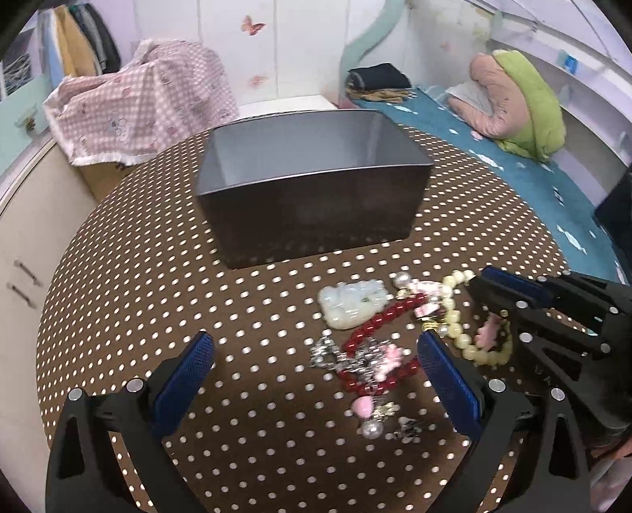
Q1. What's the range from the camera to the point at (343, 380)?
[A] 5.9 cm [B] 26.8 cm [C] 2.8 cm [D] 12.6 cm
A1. D

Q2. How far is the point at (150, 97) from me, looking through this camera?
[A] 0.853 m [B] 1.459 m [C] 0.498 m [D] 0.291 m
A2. C

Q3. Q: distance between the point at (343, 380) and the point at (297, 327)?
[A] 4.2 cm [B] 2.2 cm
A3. A

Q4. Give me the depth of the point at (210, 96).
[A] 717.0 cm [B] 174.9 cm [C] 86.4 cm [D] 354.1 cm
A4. C

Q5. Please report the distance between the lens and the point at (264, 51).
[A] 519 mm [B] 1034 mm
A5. B

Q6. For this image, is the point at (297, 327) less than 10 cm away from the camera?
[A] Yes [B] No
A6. B

